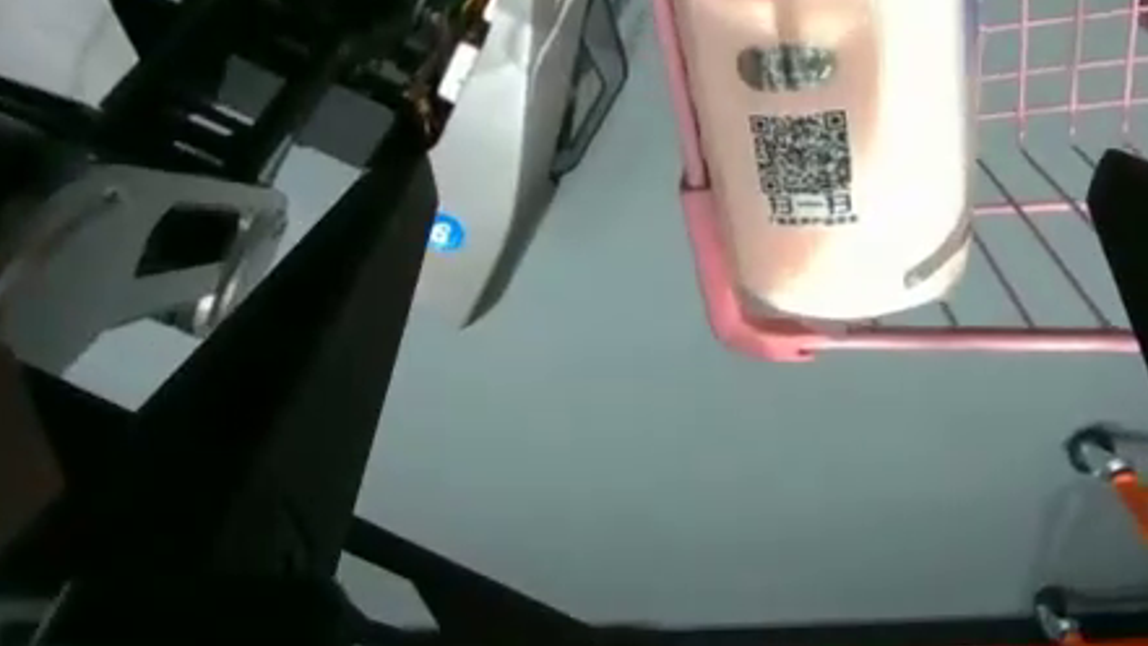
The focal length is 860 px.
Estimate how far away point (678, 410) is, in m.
1.268
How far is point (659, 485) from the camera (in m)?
1.394
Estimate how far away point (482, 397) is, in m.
1.286
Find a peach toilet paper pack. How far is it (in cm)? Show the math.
Pixel: (810, 3)
Opposite edges: (673, 33), (975, 27)
Size in the image = √((975 − 673)² + (33 − 27)²) = 302 px
True size ≈ 8.1 cm
Depth = focal length × true size ÷ size in the image = 860 × 8.1 ÷ 302 = 23.1 cm
